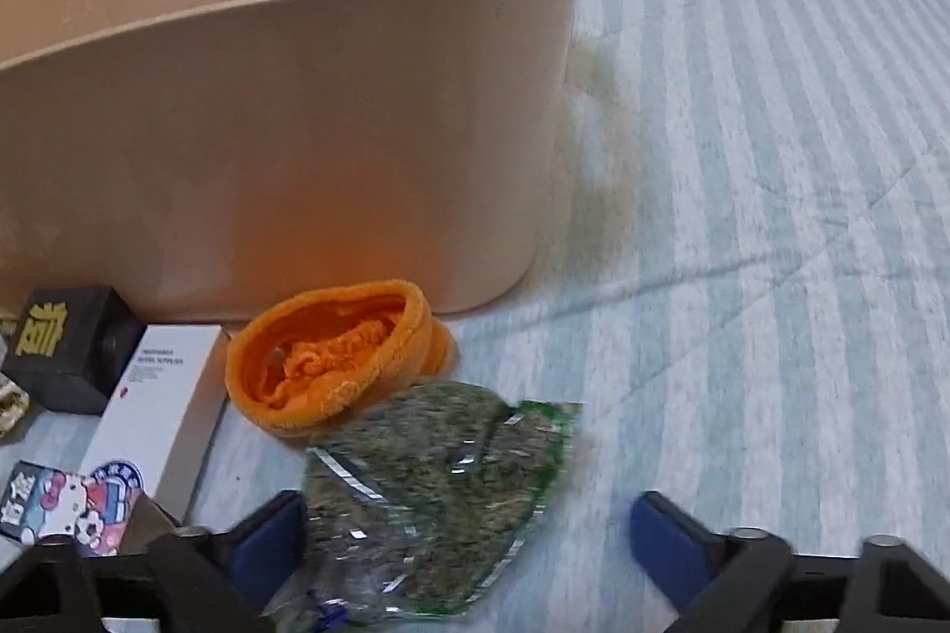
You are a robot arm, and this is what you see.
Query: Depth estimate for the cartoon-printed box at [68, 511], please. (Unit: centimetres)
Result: The depth is 13.4 cm.
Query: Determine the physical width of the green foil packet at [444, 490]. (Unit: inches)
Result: Something like 2.0 in.
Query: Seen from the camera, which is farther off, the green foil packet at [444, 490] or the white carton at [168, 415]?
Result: The white carton.
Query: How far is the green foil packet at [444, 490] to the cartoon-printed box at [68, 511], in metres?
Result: Around 0.099 m, point to point.
